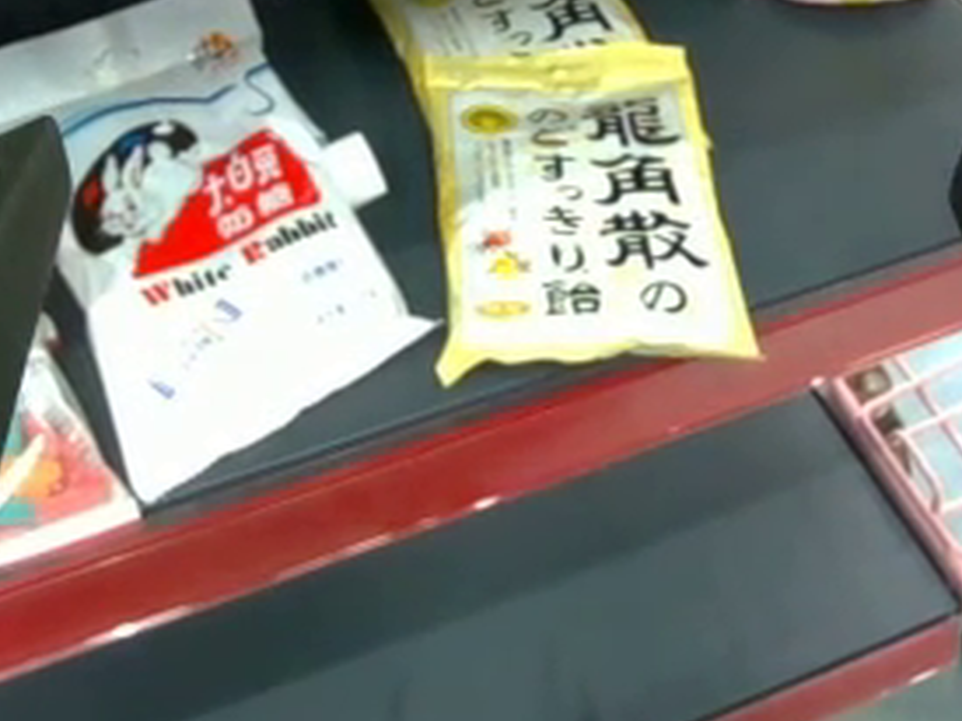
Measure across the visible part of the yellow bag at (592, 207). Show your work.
Actual span ≈ 12.2 cm
Edge pixels: (442, 221), (714, 196)
Span in pixels = √((714 - 442)² + (221 - 196)²) = 273 px
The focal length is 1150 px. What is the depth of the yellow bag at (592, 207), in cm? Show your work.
Distance from the camera = focal length × actual span / span in pixels = 1150 × 12.2 / 273 = 51.4 cm
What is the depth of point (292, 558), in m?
0.459
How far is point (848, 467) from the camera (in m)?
0.867
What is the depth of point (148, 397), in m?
0.450
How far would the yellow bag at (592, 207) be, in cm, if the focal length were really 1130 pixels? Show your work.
Distance from the camera = focal length × actual span / span in pixels = 1130 × 12.2 / 273 = 50.5 cm
